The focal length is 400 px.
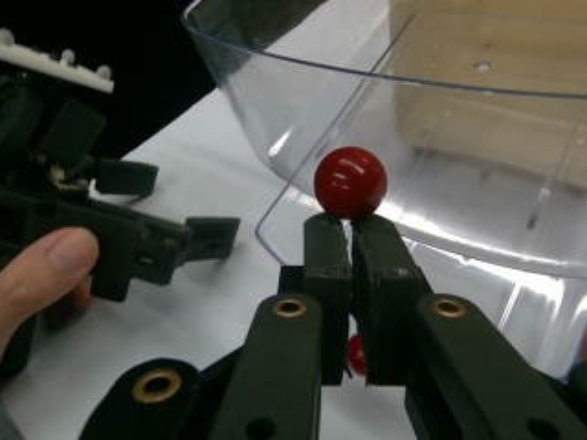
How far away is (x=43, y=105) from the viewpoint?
0.17 metres

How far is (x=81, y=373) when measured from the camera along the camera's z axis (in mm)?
213

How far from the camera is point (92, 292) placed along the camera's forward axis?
204mm

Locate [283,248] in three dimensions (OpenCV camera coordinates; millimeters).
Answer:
(-6, 17, 238)

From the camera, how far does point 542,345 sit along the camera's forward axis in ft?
0.55

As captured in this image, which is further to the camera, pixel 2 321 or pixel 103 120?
pixel 103 120

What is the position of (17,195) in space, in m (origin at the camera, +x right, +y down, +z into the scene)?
(-0.111, -0.010, 0.165)

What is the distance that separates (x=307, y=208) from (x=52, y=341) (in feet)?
0.55

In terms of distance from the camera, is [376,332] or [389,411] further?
[389,411]

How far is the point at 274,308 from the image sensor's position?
0.236 ft

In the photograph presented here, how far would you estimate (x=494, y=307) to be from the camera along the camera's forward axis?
0.18m

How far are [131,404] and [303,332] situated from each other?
27 mm

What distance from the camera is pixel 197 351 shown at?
20.6 cm

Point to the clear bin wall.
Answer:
(512, 138)

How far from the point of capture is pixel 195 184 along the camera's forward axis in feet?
0.97

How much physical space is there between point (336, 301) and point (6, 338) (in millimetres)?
165

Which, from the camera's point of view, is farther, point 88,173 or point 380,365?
point 88,173

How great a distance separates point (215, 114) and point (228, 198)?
0.370 feet
